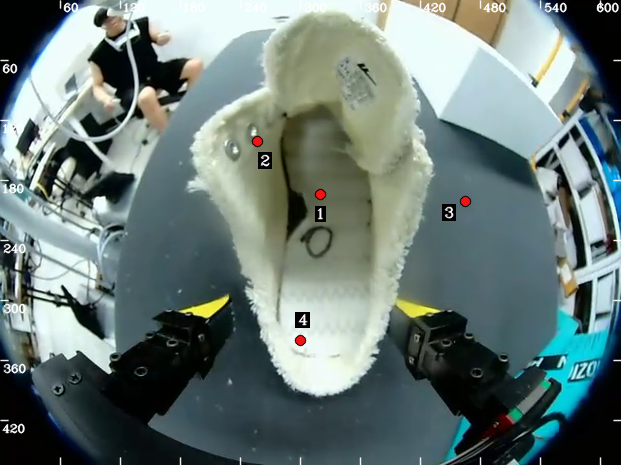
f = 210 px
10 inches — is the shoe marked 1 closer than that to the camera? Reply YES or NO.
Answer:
YES
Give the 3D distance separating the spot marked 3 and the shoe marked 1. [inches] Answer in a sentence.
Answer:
My estimate is 6.4 inches.
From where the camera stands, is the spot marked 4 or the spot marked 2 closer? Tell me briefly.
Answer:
Should be the spot marked 2.
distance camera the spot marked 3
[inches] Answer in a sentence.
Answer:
The camera is 7.1 inches from the spot marked 3.
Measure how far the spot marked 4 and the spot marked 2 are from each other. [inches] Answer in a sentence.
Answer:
My estimate is 5.0 inches.
